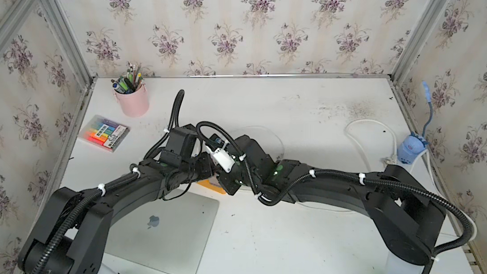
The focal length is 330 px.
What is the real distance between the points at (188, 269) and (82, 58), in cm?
80.5
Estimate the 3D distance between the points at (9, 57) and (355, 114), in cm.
104.6
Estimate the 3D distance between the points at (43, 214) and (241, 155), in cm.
35.2
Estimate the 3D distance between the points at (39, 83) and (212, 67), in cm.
56.8
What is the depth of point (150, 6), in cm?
104.2
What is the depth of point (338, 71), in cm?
125.9
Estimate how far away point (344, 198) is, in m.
0.54
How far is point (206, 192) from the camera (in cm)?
93.5
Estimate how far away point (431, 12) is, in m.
1.04
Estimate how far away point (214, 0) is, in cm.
103.6
